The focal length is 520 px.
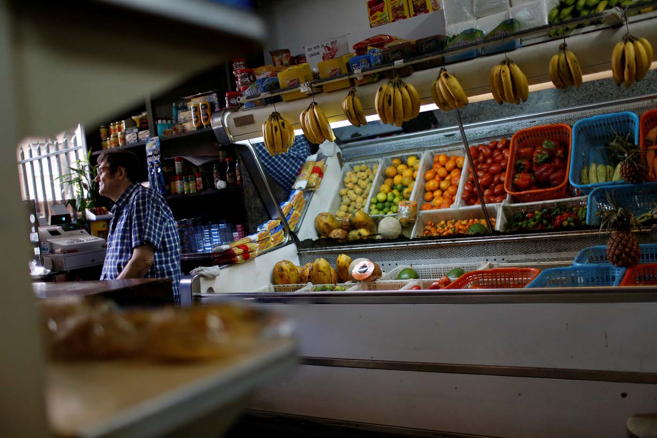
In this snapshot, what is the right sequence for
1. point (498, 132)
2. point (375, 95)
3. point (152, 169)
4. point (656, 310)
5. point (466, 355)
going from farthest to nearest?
point (152, 169) > point (498, 132) > point (375, 95) > point (466, 355) > point (656, 310)

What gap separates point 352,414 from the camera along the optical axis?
318 cm

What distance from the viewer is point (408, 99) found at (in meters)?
3.04

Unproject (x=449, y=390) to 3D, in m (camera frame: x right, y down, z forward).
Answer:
(0.67, 0.95, 2.87)

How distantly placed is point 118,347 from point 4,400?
0.09m

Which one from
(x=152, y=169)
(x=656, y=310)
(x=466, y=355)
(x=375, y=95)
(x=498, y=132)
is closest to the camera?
(x=656, y=310)

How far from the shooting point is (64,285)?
4.30 feet

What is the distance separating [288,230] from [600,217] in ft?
7.82

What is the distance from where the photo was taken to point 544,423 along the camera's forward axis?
267 centimetres

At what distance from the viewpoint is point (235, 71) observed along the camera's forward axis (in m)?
4.07

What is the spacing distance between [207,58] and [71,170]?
8.20 meters

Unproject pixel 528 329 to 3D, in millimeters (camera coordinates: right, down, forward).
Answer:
(1006, 559, 2625)

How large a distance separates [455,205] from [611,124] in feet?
4.13

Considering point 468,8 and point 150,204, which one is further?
point 468,8

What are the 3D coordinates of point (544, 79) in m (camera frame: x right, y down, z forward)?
(1.23, -0.79, 2.97)

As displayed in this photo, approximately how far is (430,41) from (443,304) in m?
1.54

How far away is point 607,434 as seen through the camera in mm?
2531

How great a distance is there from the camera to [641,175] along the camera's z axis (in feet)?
10.3

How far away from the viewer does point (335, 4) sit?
569cm

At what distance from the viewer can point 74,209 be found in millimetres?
7449

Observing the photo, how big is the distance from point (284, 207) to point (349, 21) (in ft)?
7.97

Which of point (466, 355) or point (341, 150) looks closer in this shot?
point (466, 355)

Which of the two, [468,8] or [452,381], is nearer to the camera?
[452,381]
